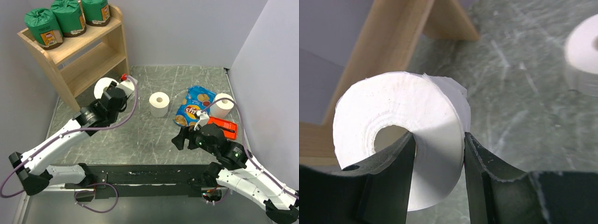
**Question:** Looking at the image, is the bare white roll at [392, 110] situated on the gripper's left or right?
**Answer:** Left for the bare white roll at [392, 110].

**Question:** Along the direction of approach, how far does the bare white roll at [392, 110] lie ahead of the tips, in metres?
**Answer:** 0.006 m.

